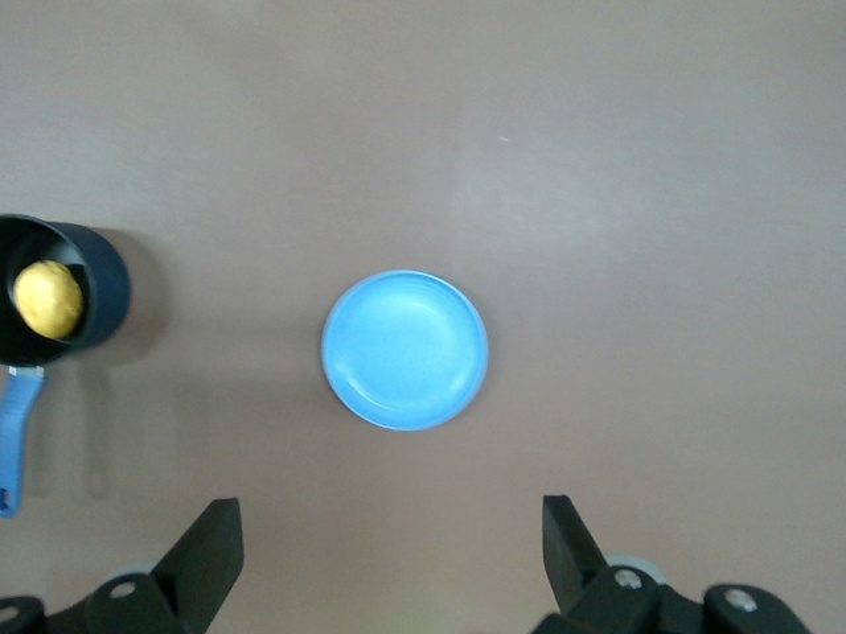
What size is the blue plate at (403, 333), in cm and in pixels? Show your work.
Physical span ~ 20.0 cm
Edges: (323, 350), (487, 350)
Span in pixels = 487 - 323 = 164 px
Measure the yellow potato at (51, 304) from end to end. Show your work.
Physical span ~ 8.8 cm
Edges: (29, 265), (68, 333)
Span in pixels = sqrt((68 - 29)**2 + (333 - 265)**2) = 78 px
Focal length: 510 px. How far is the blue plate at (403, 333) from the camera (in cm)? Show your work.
Distance from the camera = focal length * physical span / span in pixels = 510 * 20.0 / 164 = 62.2 cm
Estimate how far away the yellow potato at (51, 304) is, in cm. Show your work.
Distance from the camera = focal length * physical span / span in pixels = 510 * 8.8 / 78 = 57.5 cm
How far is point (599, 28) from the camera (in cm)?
59.1
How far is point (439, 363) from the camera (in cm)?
64.1
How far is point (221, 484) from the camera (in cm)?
67.4
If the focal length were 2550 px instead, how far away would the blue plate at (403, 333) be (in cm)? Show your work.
Distance from the camera = focal length * physical span / span in pixels = 2550 * 20.0 / 164 = 311.0 cm
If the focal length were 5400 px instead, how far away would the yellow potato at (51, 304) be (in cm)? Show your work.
Distance from the camera = focal length * physical span / span in pixels = 5400 * 8.8 / 78 = 609.2 cm
